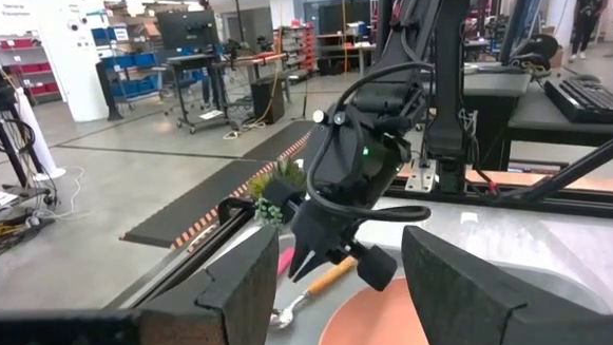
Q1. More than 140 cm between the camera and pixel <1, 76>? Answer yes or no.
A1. yes

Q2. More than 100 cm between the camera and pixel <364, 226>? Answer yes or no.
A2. no

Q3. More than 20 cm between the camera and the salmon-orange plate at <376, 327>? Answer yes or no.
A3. yes

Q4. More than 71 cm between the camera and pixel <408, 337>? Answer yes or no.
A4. no

